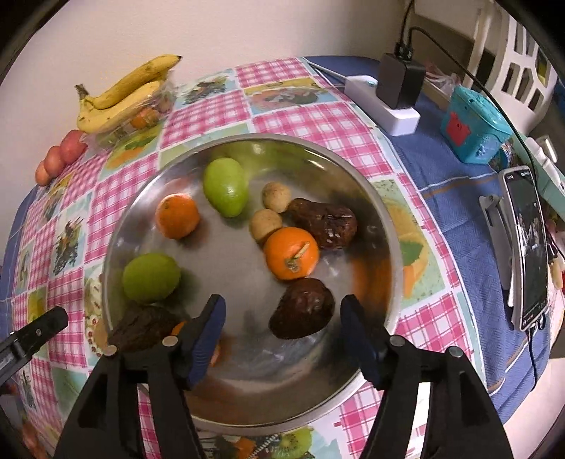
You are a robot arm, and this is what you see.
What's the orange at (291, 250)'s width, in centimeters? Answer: Somewhere near 3.4 centimeters.
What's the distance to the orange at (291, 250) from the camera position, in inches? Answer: 5.2 inches from the camera.
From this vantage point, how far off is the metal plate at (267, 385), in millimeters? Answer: 125 millimeters, roughly.
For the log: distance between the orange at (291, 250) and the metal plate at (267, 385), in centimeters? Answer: approx 9.4 centimeters
